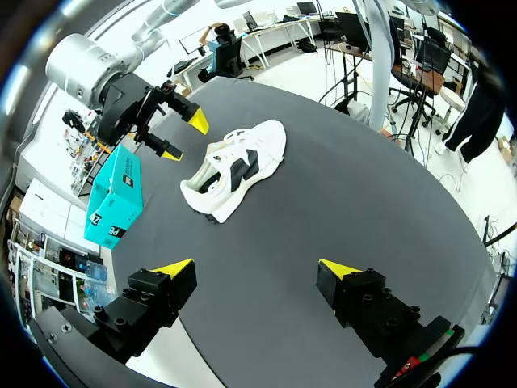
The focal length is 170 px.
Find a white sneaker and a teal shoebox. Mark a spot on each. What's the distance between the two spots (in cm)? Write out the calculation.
White sneaker: pixel (248, 155), depth ≈ 34.5 cm
Teal shoebox: pixel (115, 204), depth ≈ 43.5 cm
Difference across the image ≈ 47.6 cm
Depth difference = 43.5 - 34.5 = 9.0 cm
Distance = sqrt(difference across the image^2 + depth difference^2) = sqrt(47.6^2 + 9.0^2) = 48.4 cm
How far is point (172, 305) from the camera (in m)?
0.07
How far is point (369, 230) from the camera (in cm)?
26.0
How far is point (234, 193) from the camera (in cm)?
36.7
